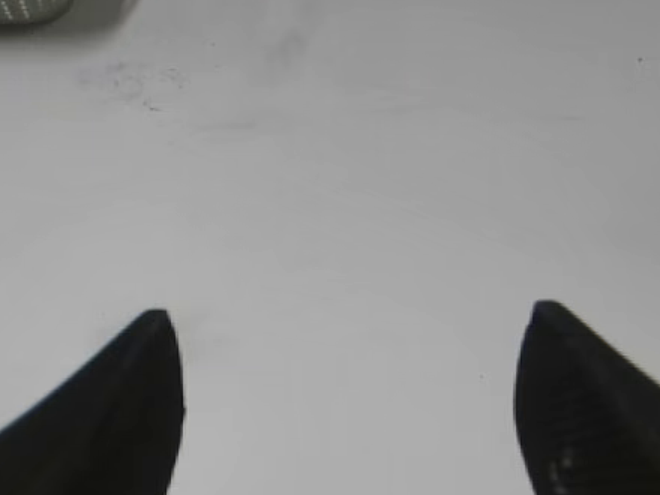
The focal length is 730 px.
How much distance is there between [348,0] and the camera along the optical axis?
1.348 feet

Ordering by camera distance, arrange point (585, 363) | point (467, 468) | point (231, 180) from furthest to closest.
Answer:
1. point (231, 180)
2. point (467, 468)
3. point (585, 363)

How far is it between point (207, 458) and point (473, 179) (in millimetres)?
171

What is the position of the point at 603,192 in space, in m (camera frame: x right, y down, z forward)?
(0.129, -0.026, 0.341)

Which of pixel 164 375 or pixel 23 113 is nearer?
pixel 164 375

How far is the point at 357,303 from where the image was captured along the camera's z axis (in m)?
0.308

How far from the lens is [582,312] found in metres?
0.307

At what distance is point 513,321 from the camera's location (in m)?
0.305

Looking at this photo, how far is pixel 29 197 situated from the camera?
33.3 centimetres

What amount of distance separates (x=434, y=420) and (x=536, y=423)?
17.4 cm

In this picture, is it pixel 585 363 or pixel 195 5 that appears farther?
pixel 195 5

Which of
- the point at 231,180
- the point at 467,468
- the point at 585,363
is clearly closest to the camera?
the point at 585,363

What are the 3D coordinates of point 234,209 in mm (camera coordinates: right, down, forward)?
(-43, -17, 333)

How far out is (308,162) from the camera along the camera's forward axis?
34.8 centimetres

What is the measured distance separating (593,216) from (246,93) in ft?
0.587

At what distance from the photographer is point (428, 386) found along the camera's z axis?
0.289 metres

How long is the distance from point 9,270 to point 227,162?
0.103 meters

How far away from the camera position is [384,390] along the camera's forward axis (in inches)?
11.33

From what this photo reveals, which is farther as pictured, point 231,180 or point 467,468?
point 231,180

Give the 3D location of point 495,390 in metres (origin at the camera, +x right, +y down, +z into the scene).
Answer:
(0.065, 0.056, 0.288)

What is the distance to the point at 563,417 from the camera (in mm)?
101

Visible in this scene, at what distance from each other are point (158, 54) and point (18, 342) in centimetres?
16.6

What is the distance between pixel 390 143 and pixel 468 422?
140mm
